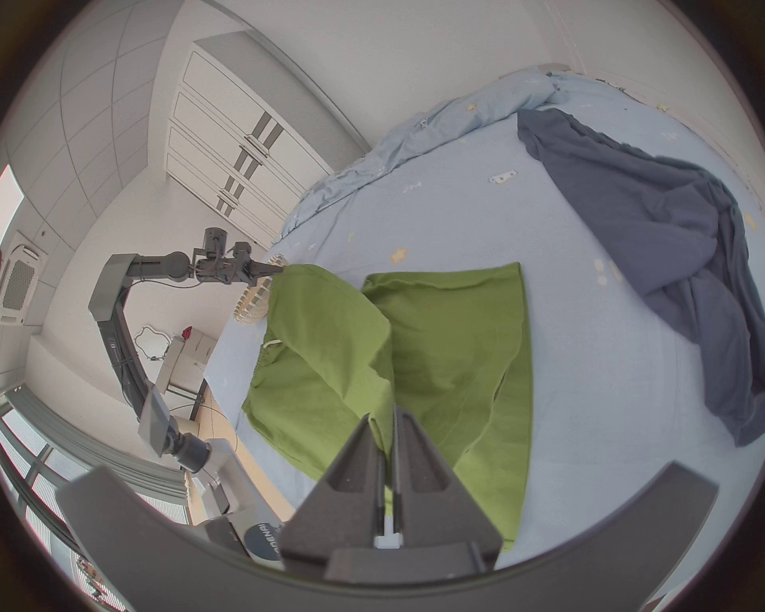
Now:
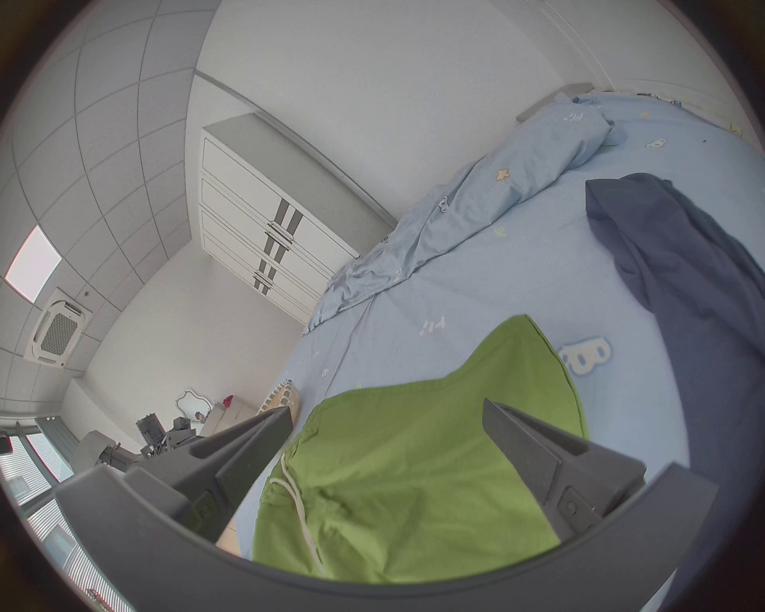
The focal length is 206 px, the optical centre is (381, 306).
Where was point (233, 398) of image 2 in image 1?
[192, 329]
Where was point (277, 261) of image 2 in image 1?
[247, 177]
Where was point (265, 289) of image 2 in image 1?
[229, 210]
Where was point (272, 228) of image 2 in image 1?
[248, 142]
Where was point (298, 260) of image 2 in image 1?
[270, 176]
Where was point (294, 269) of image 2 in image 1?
[264, 186]
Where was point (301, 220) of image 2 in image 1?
[280, 134]
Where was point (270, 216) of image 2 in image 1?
[248, 130]
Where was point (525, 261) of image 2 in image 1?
[476, 151]
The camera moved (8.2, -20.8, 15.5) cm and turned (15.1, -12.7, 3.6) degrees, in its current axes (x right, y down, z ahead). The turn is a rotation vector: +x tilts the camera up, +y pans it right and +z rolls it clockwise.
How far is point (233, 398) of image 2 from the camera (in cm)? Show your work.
Match in image 1: (192, 329)
Lens distortion: too large to triangulate
Depth ≈ 238.1 cm
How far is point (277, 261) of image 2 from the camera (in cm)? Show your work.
Match in image 1: (247, 177)
Lens distortion: too large to triangulate
Depth ≈ 168.0 cm
